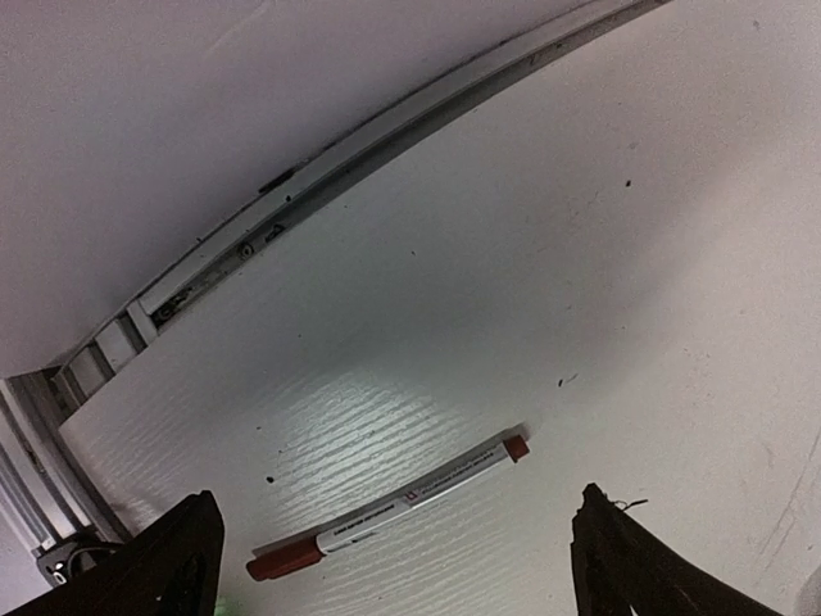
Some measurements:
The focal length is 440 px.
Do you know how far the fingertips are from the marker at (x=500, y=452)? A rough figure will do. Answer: 9 centimeters
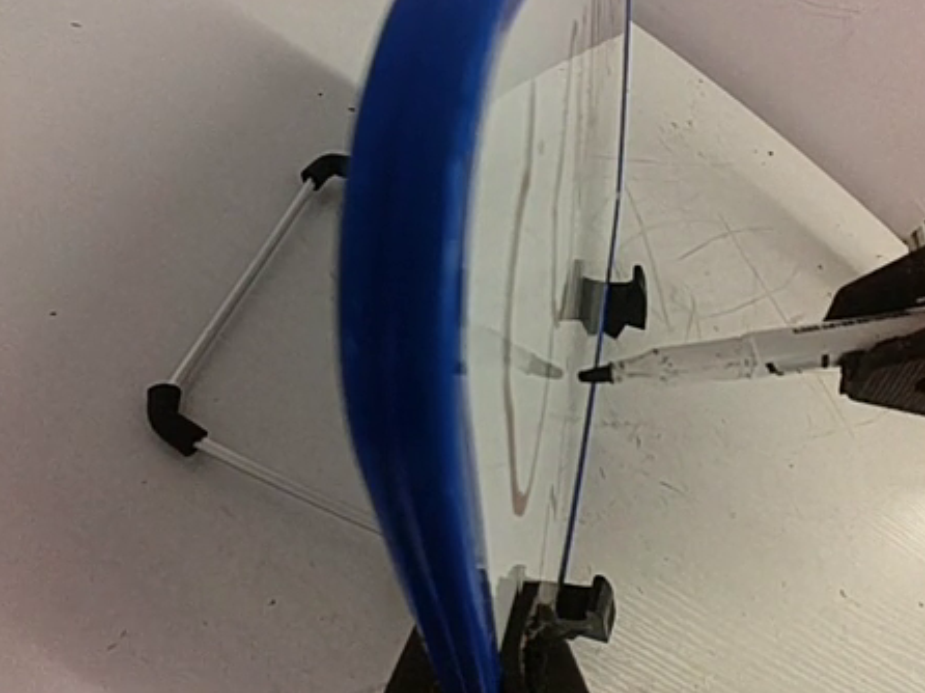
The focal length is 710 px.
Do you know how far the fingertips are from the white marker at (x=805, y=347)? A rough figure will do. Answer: 8 centimeters
